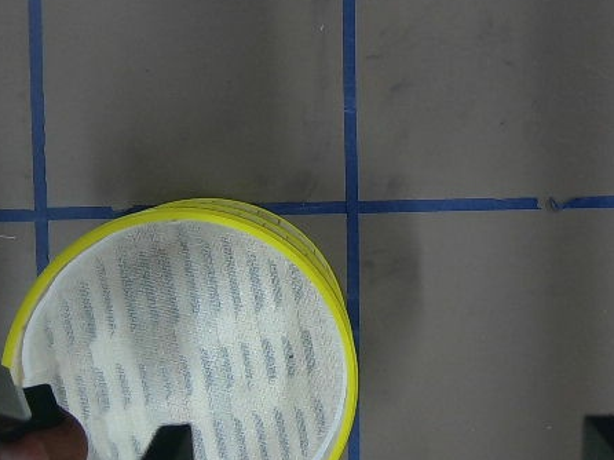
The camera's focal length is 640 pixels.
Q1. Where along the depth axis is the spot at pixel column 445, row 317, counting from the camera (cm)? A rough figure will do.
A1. 53 centimetres

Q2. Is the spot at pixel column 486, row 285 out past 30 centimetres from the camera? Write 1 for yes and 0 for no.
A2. 1

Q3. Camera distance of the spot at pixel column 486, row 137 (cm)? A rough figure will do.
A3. 51 centimetres

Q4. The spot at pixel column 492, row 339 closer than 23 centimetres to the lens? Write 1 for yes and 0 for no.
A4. 0

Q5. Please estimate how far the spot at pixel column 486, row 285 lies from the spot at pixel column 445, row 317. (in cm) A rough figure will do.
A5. 4 centimetres

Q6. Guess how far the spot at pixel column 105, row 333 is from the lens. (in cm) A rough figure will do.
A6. 44 centimetres

